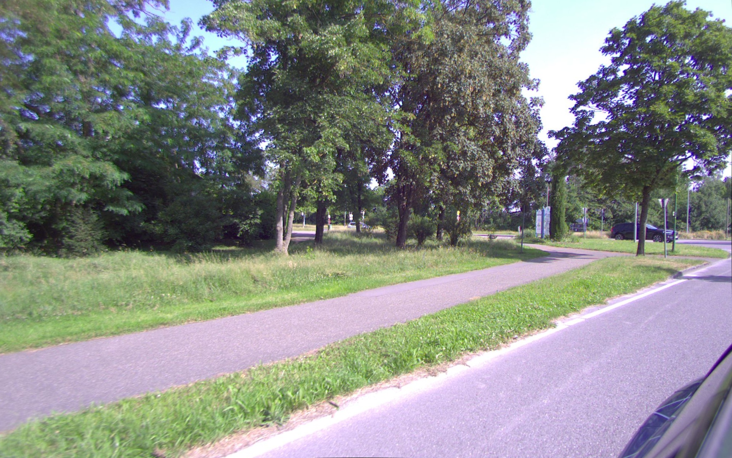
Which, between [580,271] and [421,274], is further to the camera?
[580,271]

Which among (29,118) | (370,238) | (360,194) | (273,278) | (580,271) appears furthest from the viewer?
(360,194)

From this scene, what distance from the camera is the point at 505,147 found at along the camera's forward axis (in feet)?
48.5

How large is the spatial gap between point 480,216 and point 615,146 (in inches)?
1939

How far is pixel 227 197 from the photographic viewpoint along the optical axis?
2018 centimetres

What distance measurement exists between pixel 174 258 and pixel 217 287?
7.14 m

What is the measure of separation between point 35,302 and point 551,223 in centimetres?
3090

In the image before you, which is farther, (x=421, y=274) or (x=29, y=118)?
(x=29, y=118)

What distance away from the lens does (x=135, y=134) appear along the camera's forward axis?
15889 millimetres

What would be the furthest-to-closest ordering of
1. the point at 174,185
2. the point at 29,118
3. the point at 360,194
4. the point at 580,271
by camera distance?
1. the point at 360,194
2. the point at 174,185
3. the point at 29,118
4. the point at 580,271

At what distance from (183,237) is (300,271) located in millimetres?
8736

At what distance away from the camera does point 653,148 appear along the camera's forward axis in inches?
543

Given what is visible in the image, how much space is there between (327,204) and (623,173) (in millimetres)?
13953

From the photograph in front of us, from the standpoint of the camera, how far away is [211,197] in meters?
20.4

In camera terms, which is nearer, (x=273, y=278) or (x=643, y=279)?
(x=273, y=278)

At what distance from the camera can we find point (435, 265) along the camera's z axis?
1317 centimetres

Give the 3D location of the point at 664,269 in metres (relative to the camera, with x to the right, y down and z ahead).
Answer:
(9.52, 1.36, 11.86)

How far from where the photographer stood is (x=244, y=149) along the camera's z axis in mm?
21926

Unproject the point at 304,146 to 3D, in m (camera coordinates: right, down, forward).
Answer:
(-1.39, -1.82, 9.21)

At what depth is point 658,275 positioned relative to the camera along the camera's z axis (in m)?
10.9

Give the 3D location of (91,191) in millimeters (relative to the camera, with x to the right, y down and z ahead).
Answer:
(-10018, -1200, 14054)

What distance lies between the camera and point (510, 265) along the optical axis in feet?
45.2

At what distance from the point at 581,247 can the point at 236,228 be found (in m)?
21.6
